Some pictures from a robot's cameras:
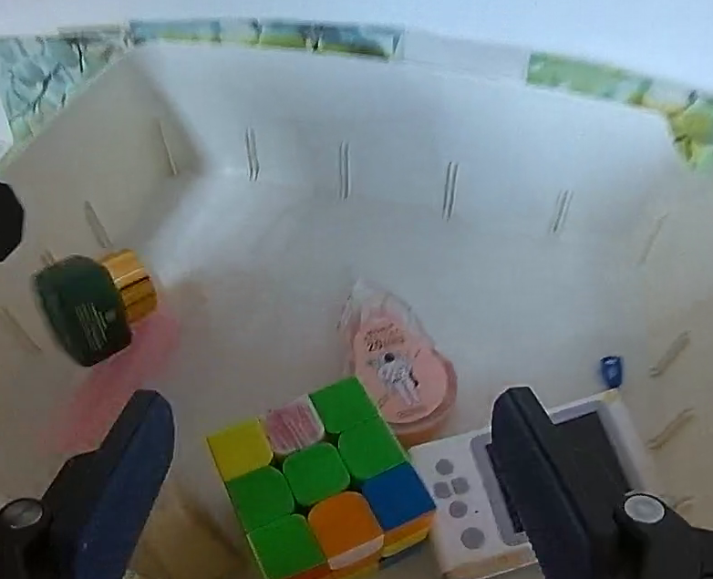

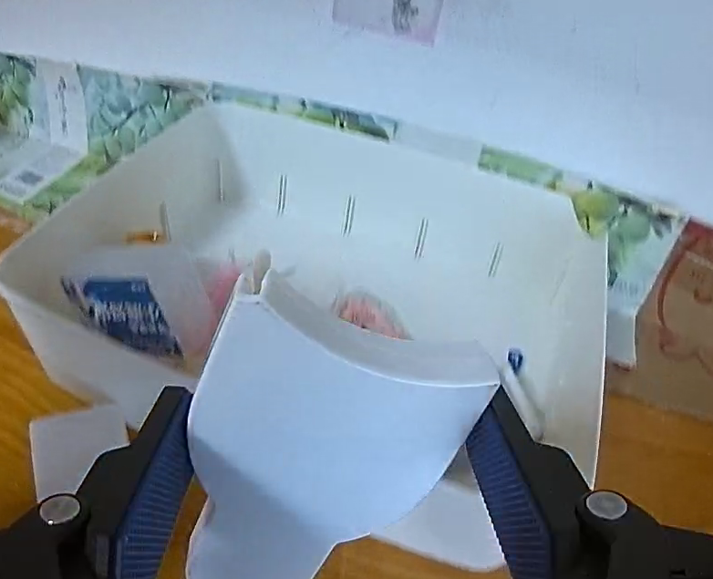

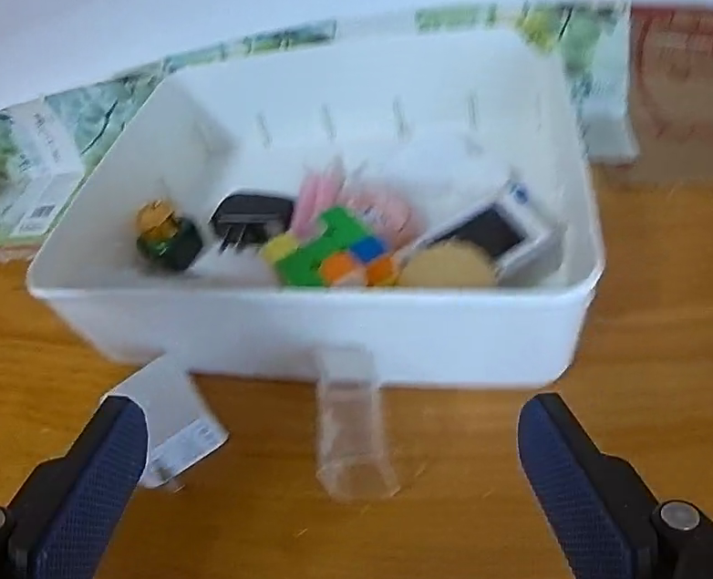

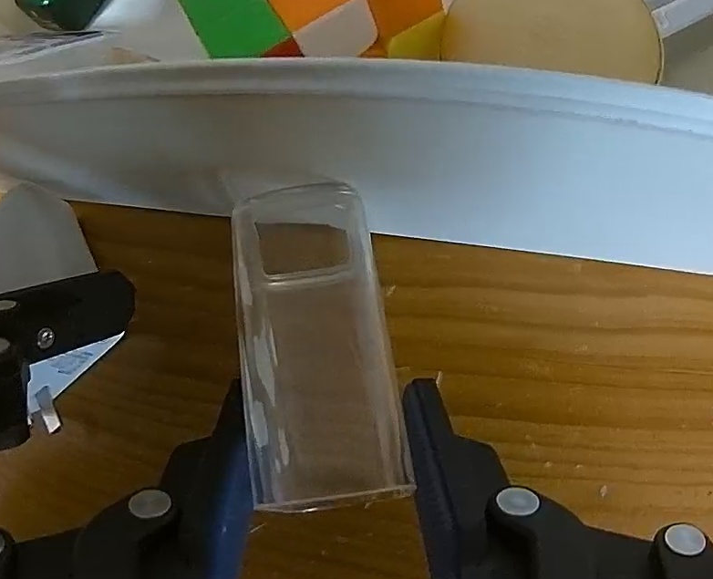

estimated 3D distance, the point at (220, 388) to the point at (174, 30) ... 13.7 cm
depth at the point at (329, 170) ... 10.3 cm
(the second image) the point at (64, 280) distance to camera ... 30.4 cm
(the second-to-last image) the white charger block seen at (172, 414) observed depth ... 28.3 cm
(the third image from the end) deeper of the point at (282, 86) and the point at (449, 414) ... the point at (282, 86)
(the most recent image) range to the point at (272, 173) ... 11.1 cm
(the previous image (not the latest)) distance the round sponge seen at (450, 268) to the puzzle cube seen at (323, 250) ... 6.9 cm
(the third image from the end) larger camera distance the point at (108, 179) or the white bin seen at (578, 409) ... the point at (108, 179)
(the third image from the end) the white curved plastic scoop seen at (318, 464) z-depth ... 10.2 cm
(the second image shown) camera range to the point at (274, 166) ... 43.9 cm
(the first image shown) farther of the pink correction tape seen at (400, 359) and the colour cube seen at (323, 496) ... the pink correction tape
